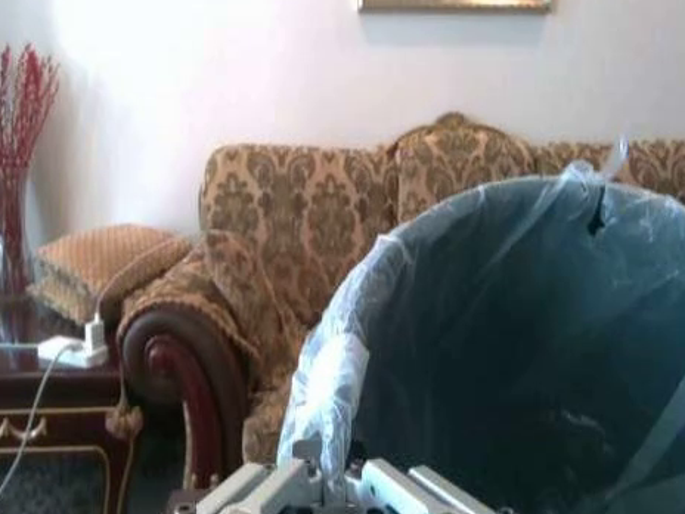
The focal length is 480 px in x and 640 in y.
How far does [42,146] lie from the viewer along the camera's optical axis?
1.980 meters

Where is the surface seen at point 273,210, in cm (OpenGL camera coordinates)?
(-26.3, 13.1, -179.7)

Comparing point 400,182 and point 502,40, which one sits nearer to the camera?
point 400,182

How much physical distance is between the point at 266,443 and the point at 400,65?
139.6cm

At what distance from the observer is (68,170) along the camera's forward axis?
1.998 meters

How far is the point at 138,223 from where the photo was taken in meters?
2.056

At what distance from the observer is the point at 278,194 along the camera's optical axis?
180.5cm

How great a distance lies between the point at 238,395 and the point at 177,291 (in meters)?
0.270

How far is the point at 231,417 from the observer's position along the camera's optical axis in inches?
49.73

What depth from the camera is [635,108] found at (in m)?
2.221

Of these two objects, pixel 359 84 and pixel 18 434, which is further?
pixel 359 84

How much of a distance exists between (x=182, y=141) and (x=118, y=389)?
990 mm

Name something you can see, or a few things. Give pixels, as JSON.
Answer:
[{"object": "bin", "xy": [535, 378]}]

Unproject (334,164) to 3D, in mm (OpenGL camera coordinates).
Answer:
(-37, 263, -1851)

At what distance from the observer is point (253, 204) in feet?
5.868

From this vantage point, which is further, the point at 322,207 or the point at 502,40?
the point at 502,40

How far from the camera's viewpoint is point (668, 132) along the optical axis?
7.358 feet

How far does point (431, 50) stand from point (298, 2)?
0.585 metres
